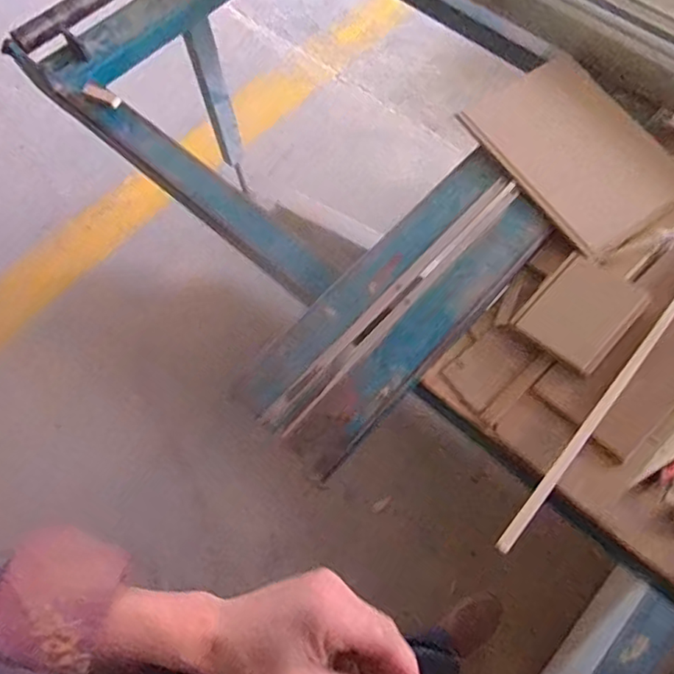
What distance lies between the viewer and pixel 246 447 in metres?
1.501

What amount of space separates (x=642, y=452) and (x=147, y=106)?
188.5 cm

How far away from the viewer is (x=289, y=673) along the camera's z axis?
1.126 feet

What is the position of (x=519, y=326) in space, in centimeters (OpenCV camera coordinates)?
(21.7, -1.2, 68.2)

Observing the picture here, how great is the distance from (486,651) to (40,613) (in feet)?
3.931

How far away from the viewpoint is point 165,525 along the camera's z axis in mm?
1436

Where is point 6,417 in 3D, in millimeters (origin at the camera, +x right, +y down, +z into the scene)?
(-882, 217, 1594)

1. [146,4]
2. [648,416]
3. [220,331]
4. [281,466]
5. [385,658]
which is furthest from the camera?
[220,331]

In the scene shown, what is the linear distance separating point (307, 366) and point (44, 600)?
14.24 inches

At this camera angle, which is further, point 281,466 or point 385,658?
point 281,466

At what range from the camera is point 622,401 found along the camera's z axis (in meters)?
0.619

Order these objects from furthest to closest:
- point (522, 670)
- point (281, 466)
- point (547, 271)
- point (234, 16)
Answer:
point (234, 16)
point (281, 466)
point (522, 670)
point (547, 271)

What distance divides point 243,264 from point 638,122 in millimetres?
1067

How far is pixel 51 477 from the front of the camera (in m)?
1.510

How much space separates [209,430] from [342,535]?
44.8cm

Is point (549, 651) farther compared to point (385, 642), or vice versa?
point (549, 651)

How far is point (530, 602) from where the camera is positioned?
1271mm

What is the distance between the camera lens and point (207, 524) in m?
1.427

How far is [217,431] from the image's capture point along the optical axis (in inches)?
60.03

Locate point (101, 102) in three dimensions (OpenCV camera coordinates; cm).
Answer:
(-34.6, -34.6, 89.0)

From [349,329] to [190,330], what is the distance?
3.473ft

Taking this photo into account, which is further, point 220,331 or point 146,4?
point 220,331

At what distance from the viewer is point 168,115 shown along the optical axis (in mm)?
1990
